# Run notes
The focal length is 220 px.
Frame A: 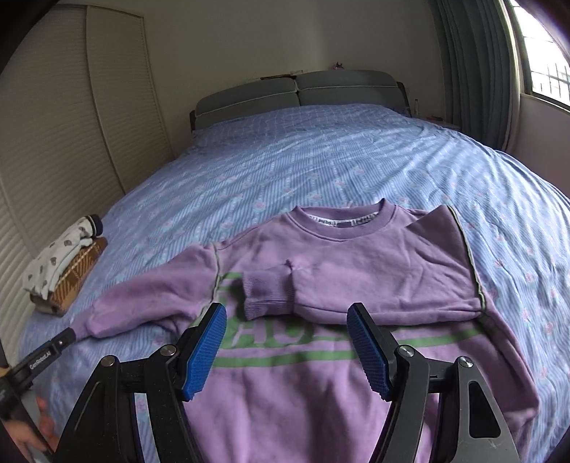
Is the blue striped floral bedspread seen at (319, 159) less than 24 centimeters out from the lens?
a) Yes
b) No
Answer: b
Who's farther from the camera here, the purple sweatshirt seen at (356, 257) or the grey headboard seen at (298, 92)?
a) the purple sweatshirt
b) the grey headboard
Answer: b
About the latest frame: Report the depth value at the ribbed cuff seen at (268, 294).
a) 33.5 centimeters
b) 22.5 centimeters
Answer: b
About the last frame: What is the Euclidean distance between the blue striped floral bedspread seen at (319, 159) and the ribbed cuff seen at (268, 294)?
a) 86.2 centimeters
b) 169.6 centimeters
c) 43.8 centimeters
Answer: c
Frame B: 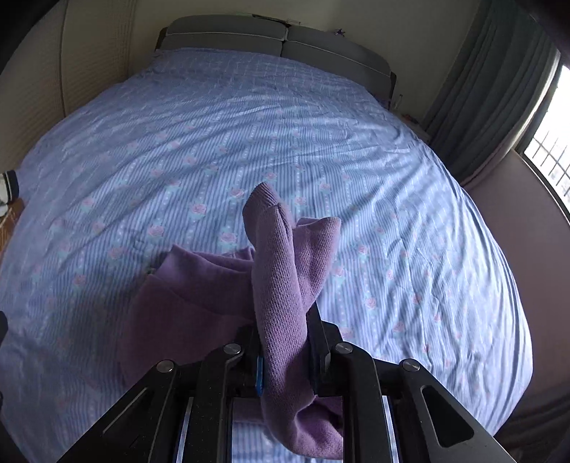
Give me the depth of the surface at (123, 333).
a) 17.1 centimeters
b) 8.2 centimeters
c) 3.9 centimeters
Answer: a
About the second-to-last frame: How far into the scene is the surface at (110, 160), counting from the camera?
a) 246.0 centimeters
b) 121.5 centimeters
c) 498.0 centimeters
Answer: b
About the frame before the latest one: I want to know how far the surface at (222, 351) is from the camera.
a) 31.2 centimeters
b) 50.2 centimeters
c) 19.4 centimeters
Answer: c
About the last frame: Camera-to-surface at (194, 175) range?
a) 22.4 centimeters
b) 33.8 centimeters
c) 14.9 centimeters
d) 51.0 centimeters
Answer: b
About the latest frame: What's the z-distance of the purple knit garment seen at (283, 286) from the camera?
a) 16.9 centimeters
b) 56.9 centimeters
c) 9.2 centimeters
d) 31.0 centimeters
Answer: c
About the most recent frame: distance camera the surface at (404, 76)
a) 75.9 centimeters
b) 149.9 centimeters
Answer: b
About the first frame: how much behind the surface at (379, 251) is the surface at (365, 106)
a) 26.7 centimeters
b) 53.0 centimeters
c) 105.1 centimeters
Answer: c
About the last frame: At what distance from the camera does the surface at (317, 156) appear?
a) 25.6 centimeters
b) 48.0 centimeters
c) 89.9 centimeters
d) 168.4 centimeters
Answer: b
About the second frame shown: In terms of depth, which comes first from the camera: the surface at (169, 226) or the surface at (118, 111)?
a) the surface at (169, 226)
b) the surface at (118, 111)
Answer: a
